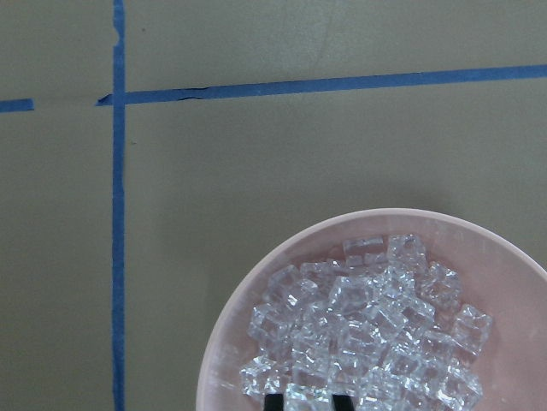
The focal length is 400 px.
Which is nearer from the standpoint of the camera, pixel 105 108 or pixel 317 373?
pixel 317 373

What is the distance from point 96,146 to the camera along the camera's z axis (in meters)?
0.32

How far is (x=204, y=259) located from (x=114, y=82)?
163 millimetres

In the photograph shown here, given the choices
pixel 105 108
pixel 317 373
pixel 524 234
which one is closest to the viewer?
pixel 317 373

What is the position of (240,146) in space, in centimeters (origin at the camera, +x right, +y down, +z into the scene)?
(-2.7, -4.5, 31.4)

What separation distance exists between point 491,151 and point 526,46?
91 millimetres

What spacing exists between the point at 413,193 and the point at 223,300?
16.7cm

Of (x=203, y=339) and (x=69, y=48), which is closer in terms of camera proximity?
(x=203, y=339)

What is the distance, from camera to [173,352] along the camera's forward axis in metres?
0.30

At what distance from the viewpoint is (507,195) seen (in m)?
0.30

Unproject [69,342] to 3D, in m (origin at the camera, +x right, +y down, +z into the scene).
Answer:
(-0.157, 0.106, 0.303)

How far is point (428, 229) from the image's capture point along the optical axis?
213 millimetres

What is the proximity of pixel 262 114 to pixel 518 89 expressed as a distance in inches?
7.92

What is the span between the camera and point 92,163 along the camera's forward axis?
0.32m

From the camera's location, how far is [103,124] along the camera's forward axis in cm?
32.1

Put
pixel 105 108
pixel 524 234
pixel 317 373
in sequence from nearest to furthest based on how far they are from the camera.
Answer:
pixel 317 373 → pixel 524 234 → pixel 105 108

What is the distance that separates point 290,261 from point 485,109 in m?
0.21

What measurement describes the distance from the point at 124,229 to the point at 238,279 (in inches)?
3.88

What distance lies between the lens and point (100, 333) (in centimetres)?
30.3

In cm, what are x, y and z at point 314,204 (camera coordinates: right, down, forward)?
(3.1, 0.0, 30.6)

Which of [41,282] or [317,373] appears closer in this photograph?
[317,373]

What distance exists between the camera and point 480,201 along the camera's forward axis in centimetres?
30.1

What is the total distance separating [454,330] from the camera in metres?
0.25
